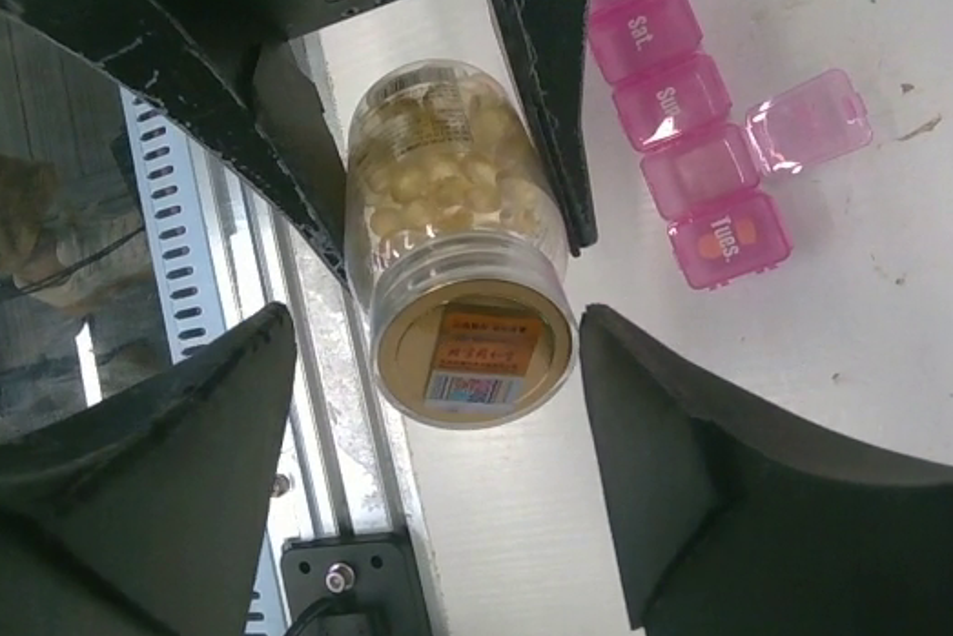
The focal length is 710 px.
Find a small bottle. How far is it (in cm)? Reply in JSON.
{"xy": [456, 245], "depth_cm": 13.0}
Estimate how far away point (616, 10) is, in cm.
27.4
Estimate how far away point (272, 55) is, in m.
0.168
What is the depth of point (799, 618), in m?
0.064
